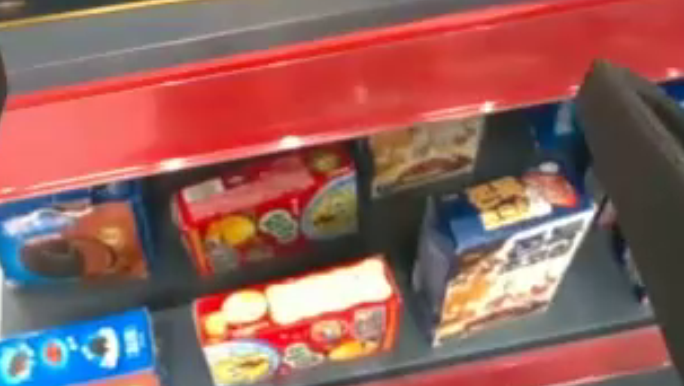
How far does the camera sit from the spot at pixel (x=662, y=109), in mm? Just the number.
110

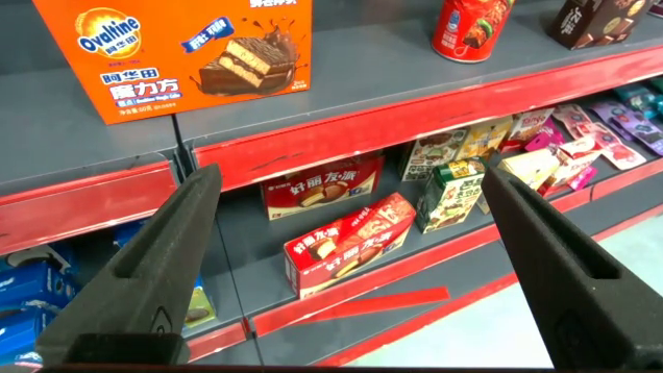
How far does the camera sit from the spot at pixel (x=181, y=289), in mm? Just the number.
90

